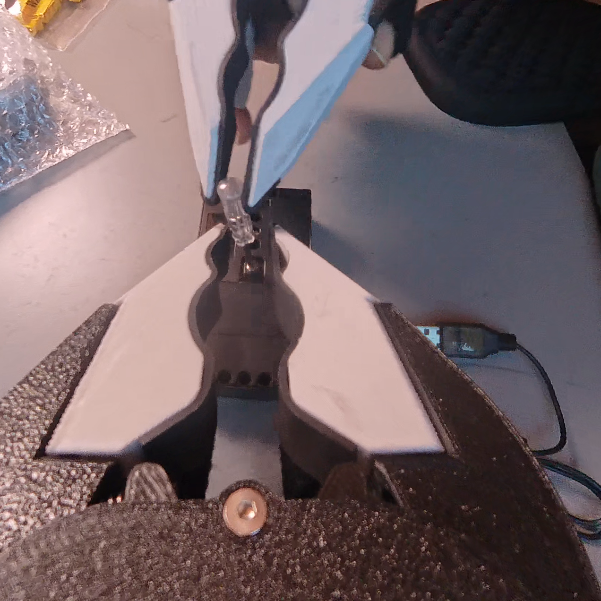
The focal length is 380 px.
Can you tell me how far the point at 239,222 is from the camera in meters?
0.12

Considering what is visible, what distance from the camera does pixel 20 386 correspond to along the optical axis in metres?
0.07

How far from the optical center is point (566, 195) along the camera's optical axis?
0.25m

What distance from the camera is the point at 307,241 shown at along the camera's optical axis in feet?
0.54

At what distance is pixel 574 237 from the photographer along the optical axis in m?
0.23

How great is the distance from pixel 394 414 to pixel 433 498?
0.01 m

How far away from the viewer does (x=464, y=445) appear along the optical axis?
0.07m

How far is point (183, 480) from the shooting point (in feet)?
0.51

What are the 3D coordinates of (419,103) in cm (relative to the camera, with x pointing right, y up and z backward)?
(8.1, 13.9, -26.8)

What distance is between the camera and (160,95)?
246 millimetres

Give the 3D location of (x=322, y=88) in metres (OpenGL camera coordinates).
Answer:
(0.006, 0.064, -0.111)

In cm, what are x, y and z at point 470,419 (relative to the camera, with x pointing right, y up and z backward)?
(3.0, -2.1, -7.5)

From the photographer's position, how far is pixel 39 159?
20.5 cm

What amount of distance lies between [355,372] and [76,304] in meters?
0.16

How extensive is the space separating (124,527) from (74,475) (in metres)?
0.01
